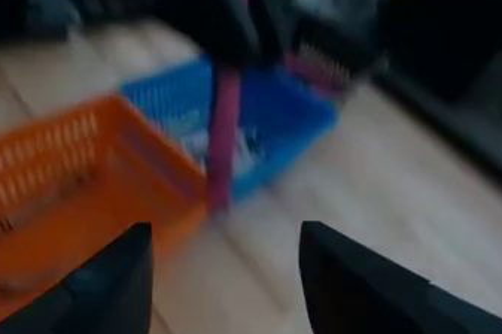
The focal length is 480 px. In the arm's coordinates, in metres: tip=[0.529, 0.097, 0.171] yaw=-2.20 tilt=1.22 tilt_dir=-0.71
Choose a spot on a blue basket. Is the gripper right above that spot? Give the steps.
Blue basket: at (273, 111)
Where the gripper would land: below the picture
Gap right in the picture: about 0.103 m
Gap up in the picture: about 0.275 m
Picture right, in the arm's axes = (cos(yaw), sin(yaw)) = (cos(-2.20), sin(-2.20)) = (-0.589, -0.808)
Picture up, in the arm's axes = (-sin(yaw), cos(yaw)) = (0.808, -0.589)
Move = gap right * picture right + gap up * picture up = 0.103 * (-0.589, -0.808) + 0.275 * (0.808, -0.589) = (0.162, -0.245) m
Goal = tip + move = (0.529, 0.097) + (0.162, -0.245) = (0.691, -0.148) m
Distance to move = sqrt(0.162^2 + (-0.245)^2) = 0.294 m
Lined up (within 0.02 m)? 0.294 >= 0.02, so no
